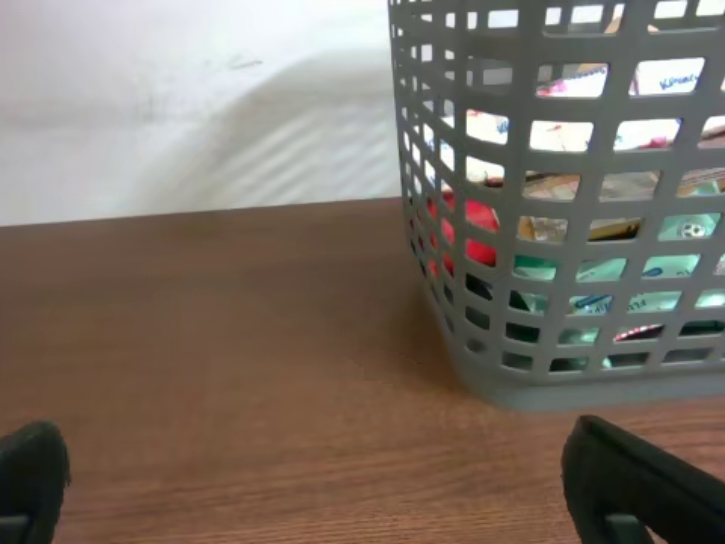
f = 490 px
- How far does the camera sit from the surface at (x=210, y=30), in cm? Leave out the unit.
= 50.5
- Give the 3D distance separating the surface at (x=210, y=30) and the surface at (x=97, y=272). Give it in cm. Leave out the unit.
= 27.9
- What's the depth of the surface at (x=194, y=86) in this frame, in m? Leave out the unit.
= 0.531
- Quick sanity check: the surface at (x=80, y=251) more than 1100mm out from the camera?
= No.
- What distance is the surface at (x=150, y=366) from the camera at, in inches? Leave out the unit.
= 14.4
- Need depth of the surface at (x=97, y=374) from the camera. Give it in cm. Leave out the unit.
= 35.9
